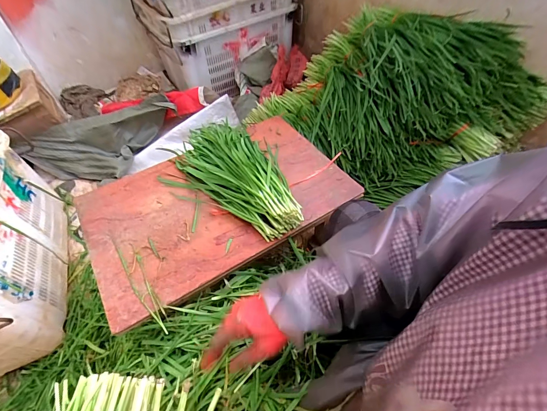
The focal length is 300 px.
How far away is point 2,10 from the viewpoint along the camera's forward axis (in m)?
1.314

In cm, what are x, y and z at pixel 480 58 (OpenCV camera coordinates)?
(60.4, -42.7, 88.8)

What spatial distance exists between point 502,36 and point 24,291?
154.8 centimetres

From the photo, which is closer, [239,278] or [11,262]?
[239,278]

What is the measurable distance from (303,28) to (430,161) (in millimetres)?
992

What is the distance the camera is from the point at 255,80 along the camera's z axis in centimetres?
151.1

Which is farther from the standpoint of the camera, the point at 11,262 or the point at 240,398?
the point at 11,262

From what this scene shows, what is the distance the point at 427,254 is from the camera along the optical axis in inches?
12.88

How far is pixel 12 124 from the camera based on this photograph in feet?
4.046

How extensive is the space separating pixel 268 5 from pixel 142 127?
82.3 cm

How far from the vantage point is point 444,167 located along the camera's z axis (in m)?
0.965

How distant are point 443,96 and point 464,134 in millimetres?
155

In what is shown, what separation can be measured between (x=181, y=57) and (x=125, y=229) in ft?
3.476

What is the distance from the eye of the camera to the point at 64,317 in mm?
935

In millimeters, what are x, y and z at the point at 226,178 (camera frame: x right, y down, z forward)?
(-109, -63, 708)

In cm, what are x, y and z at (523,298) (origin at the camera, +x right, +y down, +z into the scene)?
(18.2, 6.8, 22.2)

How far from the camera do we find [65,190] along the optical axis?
1273mm

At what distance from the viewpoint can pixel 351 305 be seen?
38.6cm

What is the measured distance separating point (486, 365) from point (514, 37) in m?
1.111

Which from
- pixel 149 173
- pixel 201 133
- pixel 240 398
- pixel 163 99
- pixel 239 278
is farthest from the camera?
pixel 163 99

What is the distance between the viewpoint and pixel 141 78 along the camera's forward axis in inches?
73.71

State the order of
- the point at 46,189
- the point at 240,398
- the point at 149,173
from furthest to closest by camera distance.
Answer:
1. the point at 46,189
2. the point at 149,173
3. the point at 240,398

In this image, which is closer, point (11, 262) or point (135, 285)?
point (135, 285)
